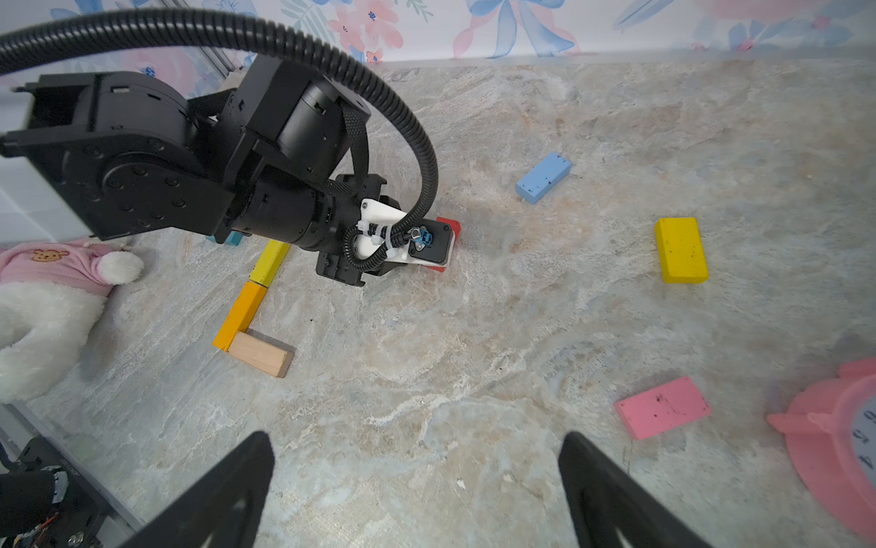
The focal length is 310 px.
Operator: If this picture were projected onto a translucent screen, which side would the yellow block at (680, 244) be on for someone watching from behind it: left or right?
A) left
B) right
Robot: A
Operator: Would the yellow block at (680, 244) be in the half of this photo touching the neighbouring image if the neighbour went on the right?
A) no
B) yes
Robot: B
Operator: Does hugging the right side of the frame give more or less clearance from the pink wooden block at (670, 406) than hugging the left side?
A) less
B) more
Robot: A
Operator: Should a planner that only sees the right half of the picture be able to grasp the pink wooden block at (670, 406)?
A) yes
B) no
Robot: A
Operator: If the image were displayed upside down on a monitor, which of the yellow block at (680, 244) or the pink wooden block at (670, 406) would a viewer see further down the screen?
A) the pink wooden block
B) the yellow block
Robot: B
